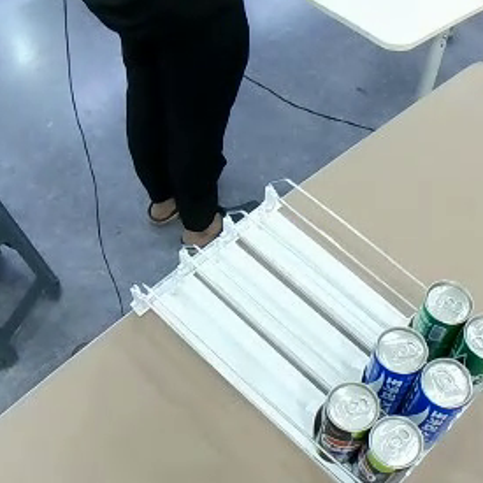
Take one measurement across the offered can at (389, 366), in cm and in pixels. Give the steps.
Actual size ≈ 4.6 cm
Edge pixels: (372, 357), (413, 380)
Size in pixels = sqrt((413 - 372)^2 + (380 - 357)^2) = 47 px
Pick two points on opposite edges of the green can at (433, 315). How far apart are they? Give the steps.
Actual size ≈ 4.4 cm
Edge pixels: (419, 308), (458, 329)
Size in pixels = sqrt((458 - 419)^2 + (329 - 308)^2) = 44 px
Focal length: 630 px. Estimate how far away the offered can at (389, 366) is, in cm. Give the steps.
Distance from the camera = focal length * actual size / size in pixels = 630 * 4.6 / 47 = 61.7 cm
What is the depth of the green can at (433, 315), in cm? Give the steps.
Distance from the camera = focal length * actual size / size in pixels = 630 * 4.4 / 44 = 63.0 cm
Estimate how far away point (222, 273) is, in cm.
78.8
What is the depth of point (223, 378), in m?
0.727
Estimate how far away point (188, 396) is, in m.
0.714
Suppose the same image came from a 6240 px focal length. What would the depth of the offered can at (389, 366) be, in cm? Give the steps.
Distance from the camera = focal length * actual size / size in pixels = 6240 * 4.6 / 47 = 610.7 cm
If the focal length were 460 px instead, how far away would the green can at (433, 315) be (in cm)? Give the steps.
Distance from the camera = focal length * actual size / size in pixels = 460 * 4.4 / 44 = 46.0 cm
